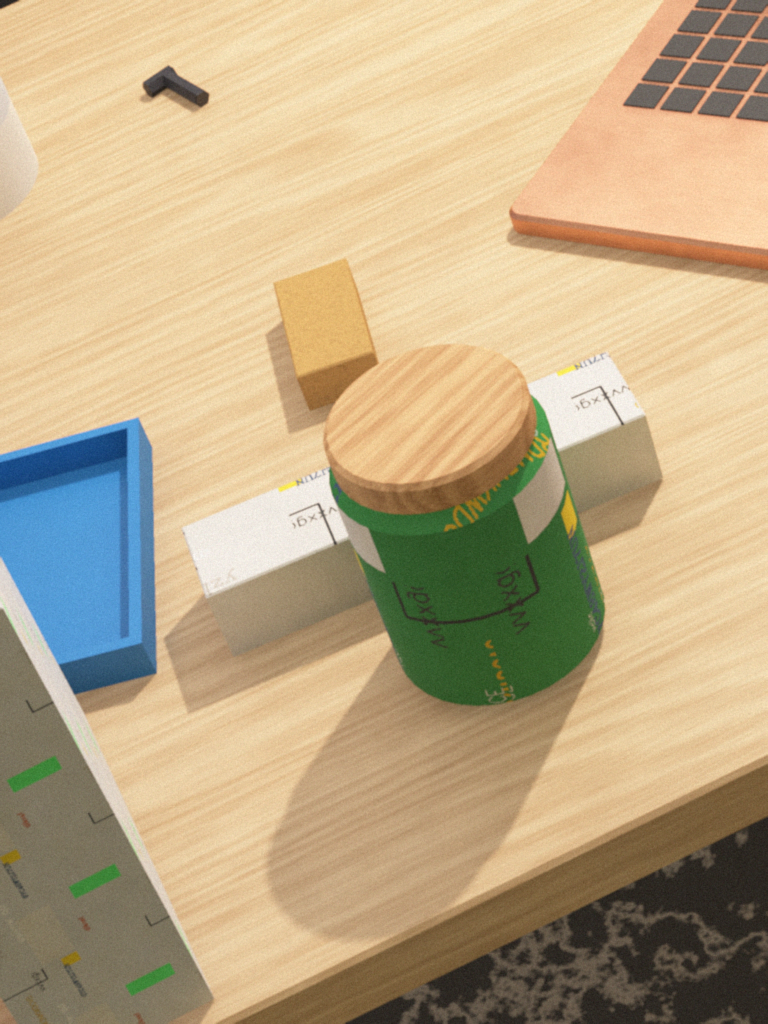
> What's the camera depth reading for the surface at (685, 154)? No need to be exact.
115 cm
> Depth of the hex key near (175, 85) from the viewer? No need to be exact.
132 cm
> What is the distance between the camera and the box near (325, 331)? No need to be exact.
112 cm
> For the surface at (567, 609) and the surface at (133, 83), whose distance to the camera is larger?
the surface at (133, 83)
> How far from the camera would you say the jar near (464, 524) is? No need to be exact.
90 cm
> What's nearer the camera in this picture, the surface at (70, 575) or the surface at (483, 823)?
the surface at (483, 823)
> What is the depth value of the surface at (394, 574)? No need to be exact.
92 cm
